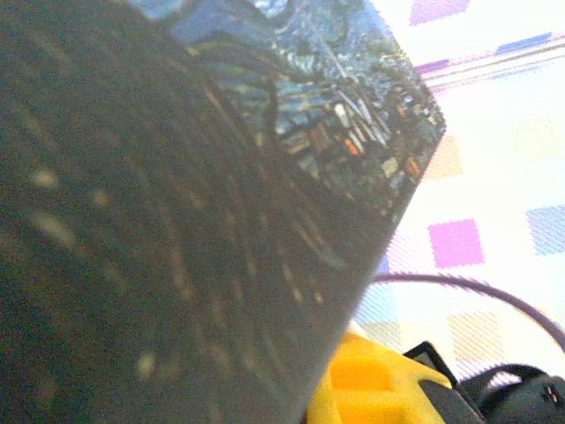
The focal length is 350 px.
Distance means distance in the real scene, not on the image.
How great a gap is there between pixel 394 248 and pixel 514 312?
24.1 cm

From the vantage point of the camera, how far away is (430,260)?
2.259ft

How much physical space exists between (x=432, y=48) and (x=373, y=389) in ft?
2.32

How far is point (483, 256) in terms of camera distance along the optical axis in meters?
0.66

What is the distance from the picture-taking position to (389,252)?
71.2cm

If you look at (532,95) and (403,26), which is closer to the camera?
(403,26)

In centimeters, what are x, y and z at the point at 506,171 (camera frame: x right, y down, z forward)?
(44.9, -8.1, 67.4)

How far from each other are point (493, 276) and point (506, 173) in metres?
0.20

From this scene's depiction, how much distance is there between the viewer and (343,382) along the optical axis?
0.07m

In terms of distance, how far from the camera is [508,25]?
592 millimetres

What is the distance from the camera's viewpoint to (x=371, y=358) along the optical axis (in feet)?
0.23

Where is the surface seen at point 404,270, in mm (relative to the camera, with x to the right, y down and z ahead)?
(257, 116, 699)

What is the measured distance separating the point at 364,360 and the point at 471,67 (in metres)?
0.79

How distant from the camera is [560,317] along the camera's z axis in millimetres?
617

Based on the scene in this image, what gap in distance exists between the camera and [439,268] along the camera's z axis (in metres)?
0.68

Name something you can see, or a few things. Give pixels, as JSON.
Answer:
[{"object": "tin", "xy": [177, 221]}]
